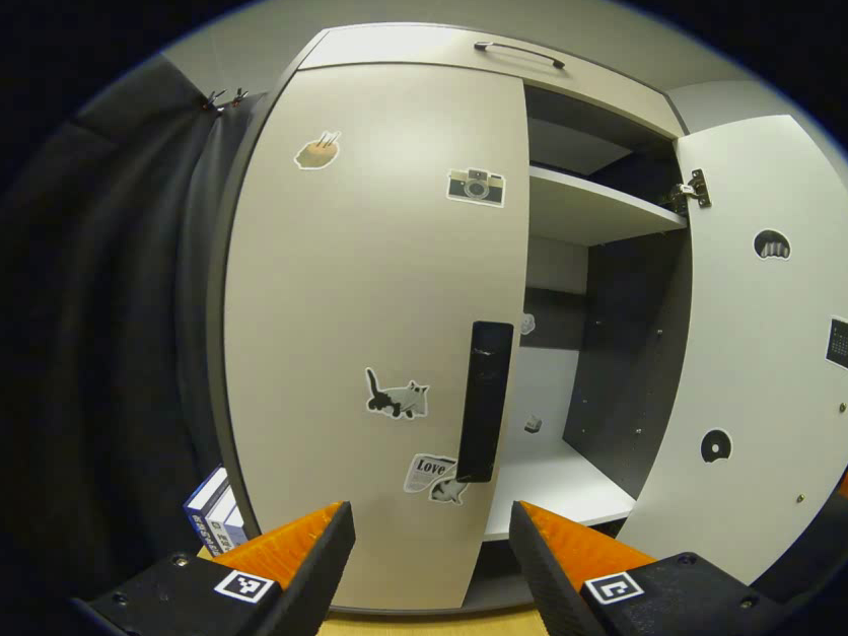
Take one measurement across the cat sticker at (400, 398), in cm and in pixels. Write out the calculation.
Actual size ≈ 5.0 cm
Opposite edges: (368, 389), (427, 406)
Size in pixels = √((427 - 368)² + (406 - 389)²) = 61 px
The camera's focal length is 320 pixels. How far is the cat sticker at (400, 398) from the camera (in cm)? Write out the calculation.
Depth = focal length × actual size / size in pixels = 320 × 5.0 / 61 = 26.2 cm
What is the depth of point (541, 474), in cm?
47.7
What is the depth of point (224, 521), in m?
0.362
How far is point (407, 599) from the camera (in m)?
0.336
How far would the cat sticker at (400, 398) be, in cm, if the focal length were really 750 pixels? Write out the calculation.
Depth = focal length × actual size / size in pixels = 750 × 5.0 / 61 = 61.5 cm
